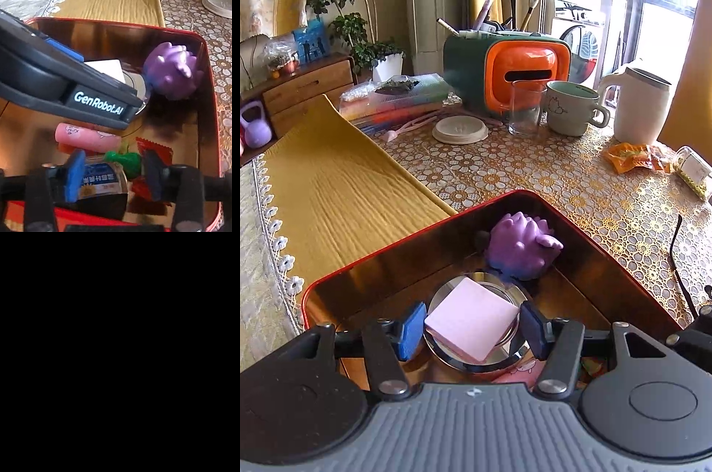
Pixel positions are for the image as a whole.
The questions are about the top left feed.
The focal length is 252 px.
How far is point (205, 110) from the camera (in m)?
0.190
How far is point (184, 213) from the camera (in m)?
0.062
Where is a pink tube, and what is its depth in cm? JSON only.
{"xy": [87, 137], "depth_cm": 19.3}
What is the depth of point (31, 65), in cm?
7.8
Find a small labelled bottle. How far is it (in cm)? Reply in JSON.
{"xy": [102, 182], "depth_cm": 16.6}
